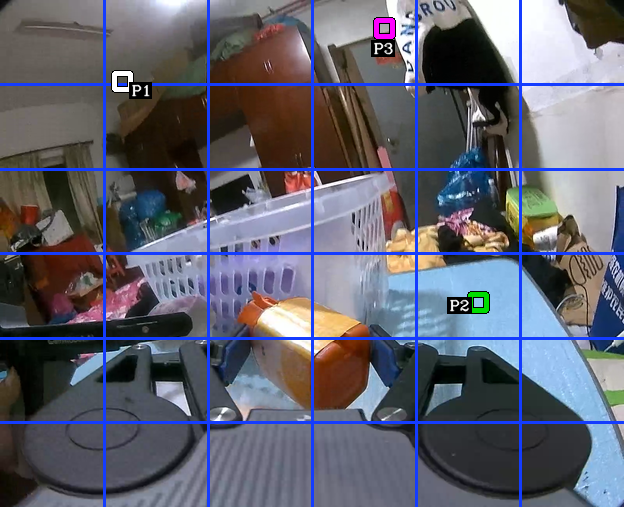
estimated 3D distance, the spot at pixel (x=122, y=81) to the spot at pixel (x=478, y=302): 4.53 meters
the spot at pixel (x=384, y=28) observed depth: 2.16 meters
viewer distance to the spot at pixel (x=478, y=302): 0.24 meters
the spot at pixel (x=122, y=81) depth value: 2.83 meters
